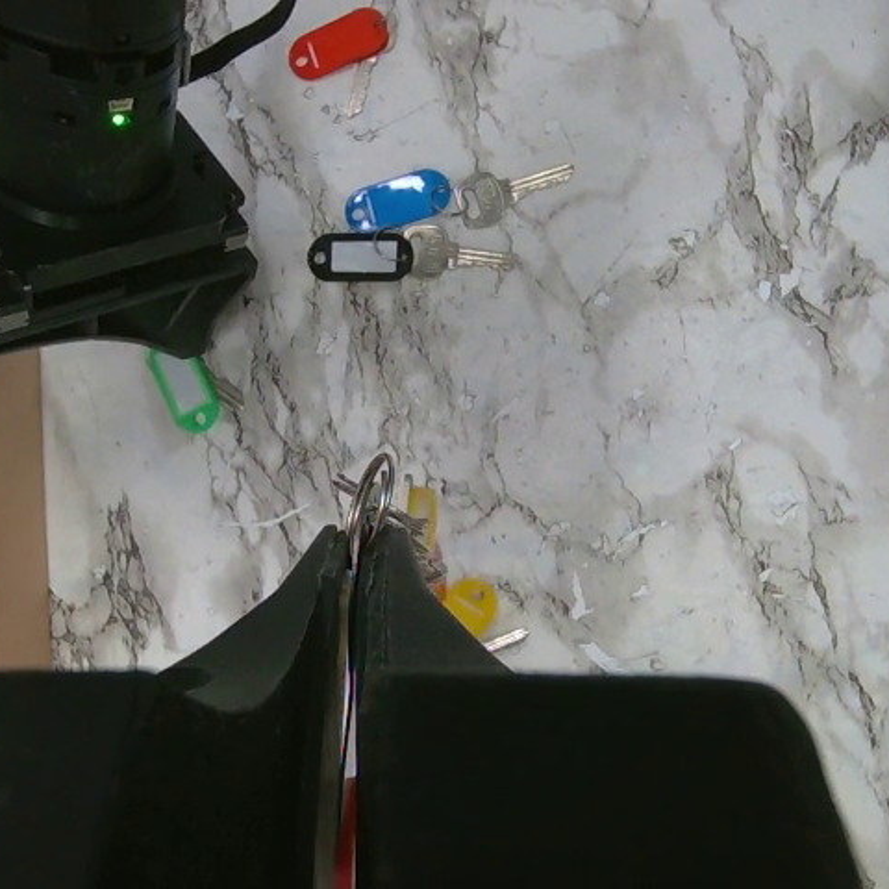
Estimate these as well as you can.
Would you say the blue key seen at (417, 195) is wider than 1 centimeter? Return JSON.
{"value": true}
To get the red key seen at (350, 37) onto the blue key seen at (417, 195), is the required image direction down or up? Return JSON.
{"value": "down"}
